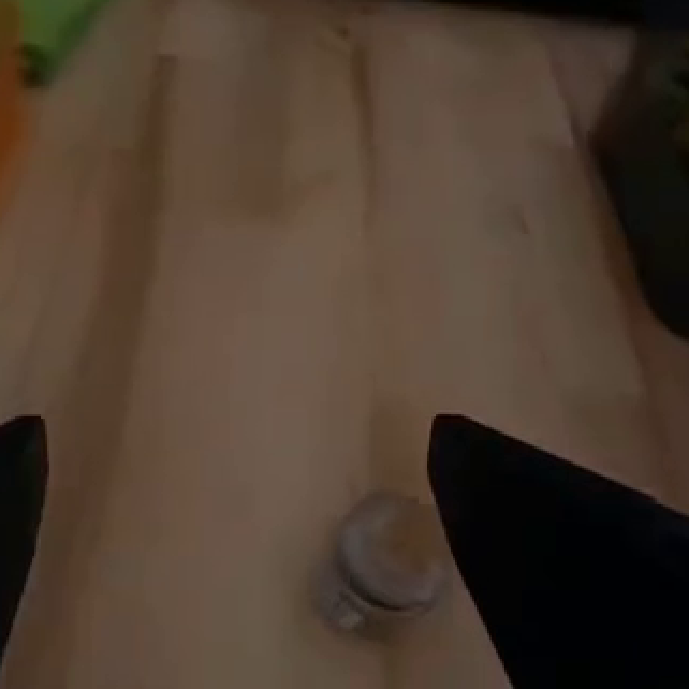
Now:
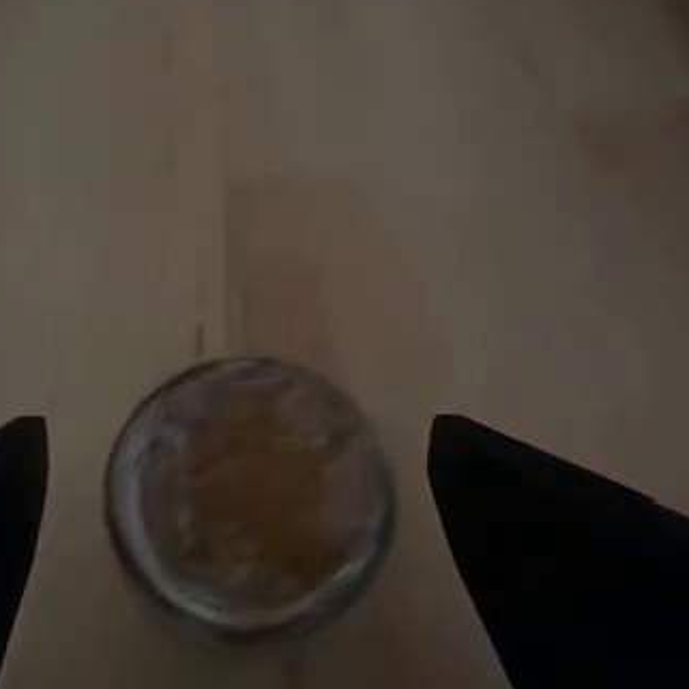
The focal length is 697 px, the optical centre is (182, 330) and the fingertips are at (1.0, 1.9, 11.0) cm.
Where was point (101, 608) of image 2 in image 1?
[296, 610]
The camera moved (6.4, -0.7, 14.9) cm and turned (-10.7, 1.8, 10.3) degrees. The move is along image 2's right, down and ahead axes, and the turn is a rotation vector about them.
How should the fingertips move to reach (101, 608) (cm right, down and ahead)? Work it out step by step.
In image 1: (296, 610)
Lens distortion: small
Without the rotation = (296, 610) rotated by (10.7, -1.8, -10.3) degrees = (303, 446)
Parallax in x = 303 - 101 = 202 px
Pixels from centre = 303 - 182 = 121 px
Depth = (focal length * move right - pixels from centre * move ahead) / parallax = (697 * 6.4 - 121 * 14.9) / 202 = (4460.8 - 1802.9) / 202 = 2657.9 / 202 = 13.2 cm
Right of the camera = (x - centre x) * depth / focal length = (101 - 182) * 13.2 / 697 = -1.5 cm
Down from the camera = (y - centre y) * depth / focal length = (608 - 330) * 13.2 / 697 = 5.3 cm
Offset = (right, down, depth) - fingertips = (-1.5, 5.3, 13.2) - (1.0, 1.9, 11.0) = (-2.5, 3.4, 2.2) cm
Is that point where the fingertips would close? no
